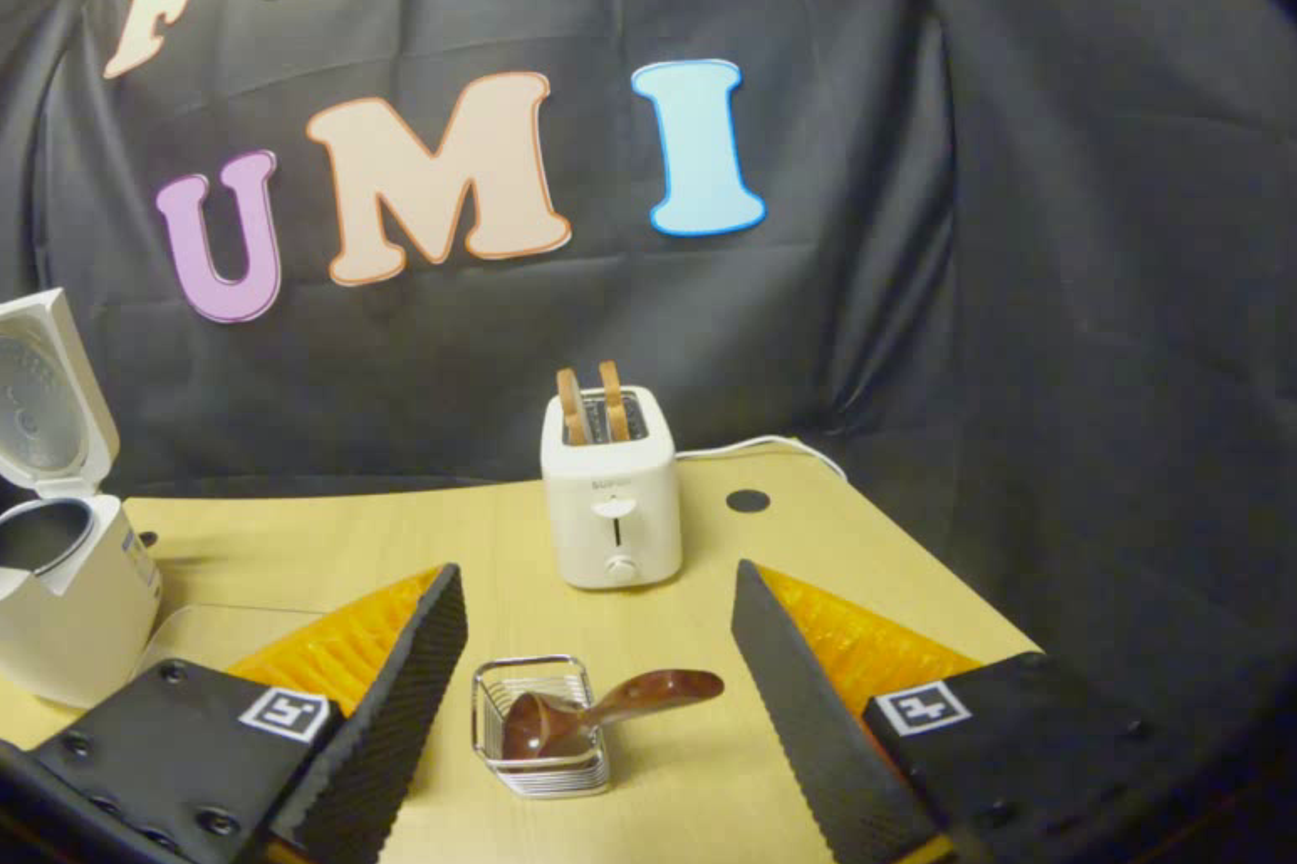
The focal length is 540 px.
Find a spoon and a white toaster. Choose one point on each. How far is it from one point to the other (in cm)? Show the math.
Spoon: at (547, 725), depth ≈ 23.3 cm
White toaster: at (608, 477), depth ≈ 45.1 cm
Offset in the image plane ≈ 12.0 cm
Depth offset = 45.1 - 23.3 = 21.8 cm
Straight-line distance = sqrt(offset in the image plane^2 + depth offset^2) = sqrt(12.0^2 + 21.8^2) = 24.9 cm
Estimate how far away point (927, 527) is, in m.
0.815
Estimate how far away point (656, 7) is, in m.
0.641
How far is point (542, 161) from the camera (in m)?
0.705
